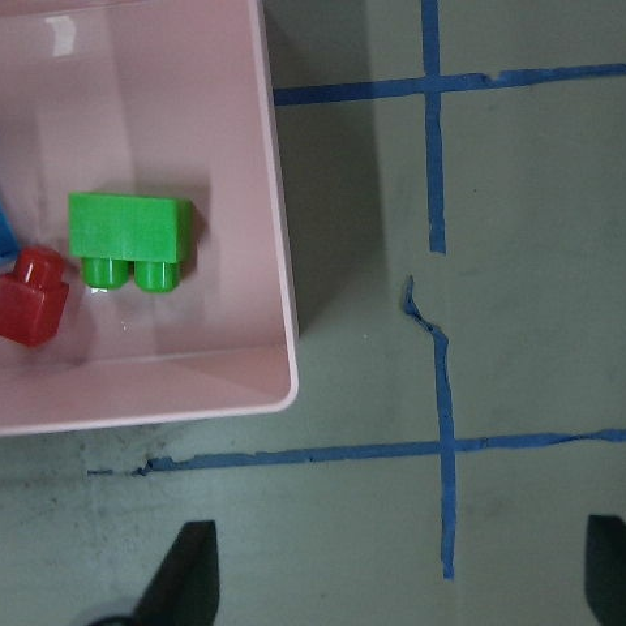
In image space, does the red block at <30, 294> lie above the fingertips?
Yes.

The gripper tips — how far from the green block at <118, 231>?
The gap between the jaw tips and the green block at <118, 231> is about 10.6 inches.

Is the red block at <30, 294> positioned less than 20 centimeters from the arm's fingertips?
No.

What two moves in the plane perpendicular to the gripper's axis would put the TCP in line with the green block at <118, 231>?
The in-plane displacement from the gripper axis to the green block at <118, 231> amounts to 5.9 inches left and 3.3 inches up.

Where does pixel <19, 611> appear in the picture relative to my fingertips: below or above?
Pixel <19, 611> appears below the fingertips in the picture.

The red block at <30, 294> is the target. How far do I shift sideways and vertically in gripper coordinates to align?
To line the gripper up with the red block at <30, 294> in its own frame, it should move 8.2 inches left and 1.8 inches up.

